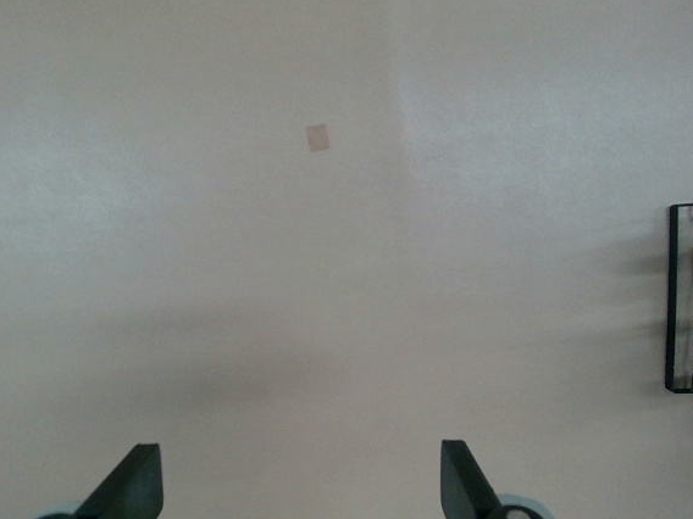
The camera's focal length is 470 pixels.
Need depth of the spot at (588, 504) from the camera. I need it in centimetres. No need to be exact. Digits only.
59

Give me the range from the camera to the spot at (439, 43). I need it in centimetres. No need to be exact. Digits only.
55

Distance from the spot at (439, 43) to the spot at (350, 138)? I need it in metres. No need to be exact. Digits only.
0.15

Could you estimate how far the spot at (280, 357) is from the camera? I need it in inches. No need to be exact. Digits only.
23

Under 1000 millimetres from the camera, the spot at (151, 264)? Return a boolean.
true

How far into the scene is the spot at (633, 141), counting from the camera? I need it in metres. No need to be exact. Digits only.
0.56

